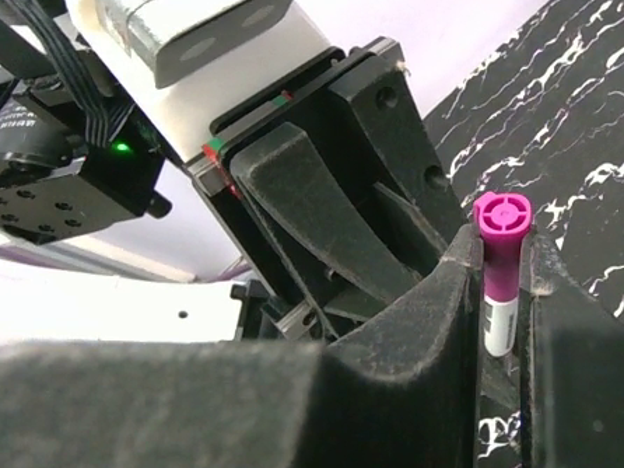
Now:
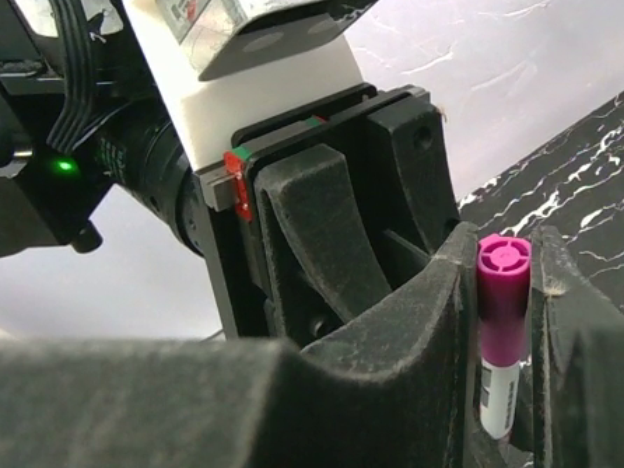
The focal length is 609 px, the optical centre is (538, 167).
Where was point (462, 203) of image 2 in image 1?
[487, 63]
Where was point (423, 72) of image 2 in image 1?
out of view
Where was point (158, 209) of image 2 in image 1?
moved
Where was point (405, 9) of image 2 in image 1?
out of view
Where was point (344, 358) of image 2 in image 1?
on the gripper
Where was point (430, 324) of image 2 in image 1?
on the gripper
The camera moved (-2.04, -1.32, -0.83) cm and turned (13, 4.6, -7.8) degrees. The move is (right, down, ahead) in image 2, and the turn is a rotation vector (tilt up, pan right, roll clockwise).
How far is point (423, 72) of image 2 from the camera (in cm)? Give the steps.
Match in image 1: out of view, so can't triangulate
Depth ~ 67.0 cm
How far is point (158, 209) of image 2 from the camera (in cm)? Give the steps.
Match in image 1: it moved, so can't triangulate
Depth ~ 21.2 cm
